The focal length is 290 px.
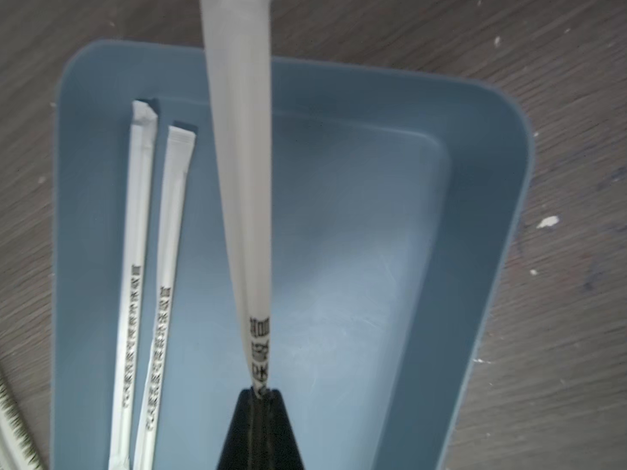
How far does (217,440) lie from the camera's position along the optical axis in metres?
0.17

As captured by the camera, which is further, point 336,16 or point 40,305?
point 40,305

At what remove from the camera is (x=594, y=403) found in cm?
16.4

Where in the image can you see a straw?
[245,159]

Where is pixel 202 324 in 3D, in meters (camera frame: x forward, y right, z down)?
(0.153, -0.063, 0.047)

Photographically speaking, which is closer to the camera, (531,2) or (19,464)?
(531,2)

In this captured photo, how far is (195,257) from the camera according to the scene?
14.8 centimetres

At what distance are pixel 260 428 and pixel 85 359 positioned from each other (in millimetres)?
125

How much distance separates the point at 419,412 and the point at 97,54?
209mm

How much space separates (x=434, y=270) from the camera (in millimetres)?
152

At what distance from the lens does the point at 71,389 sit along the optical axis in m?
0.13

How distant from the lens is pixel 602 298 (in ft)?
0.51

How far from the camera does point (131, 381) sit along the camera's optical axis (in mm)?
153

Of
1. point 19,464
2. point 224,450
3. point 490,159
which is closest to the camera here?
point 224,450

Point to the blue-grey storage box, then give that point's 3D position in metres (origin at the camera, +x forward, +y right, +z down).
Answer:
(359, 248), at (0.150, 0.022, 0.006)

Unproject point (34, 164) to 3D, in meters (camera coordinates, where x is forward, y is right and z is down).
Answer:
(0.150, -0.168, -0.040)

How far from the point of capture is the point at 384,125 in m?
0.14

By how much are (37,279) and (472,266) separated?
247mm

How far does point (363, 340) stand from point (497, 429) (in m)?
0.08
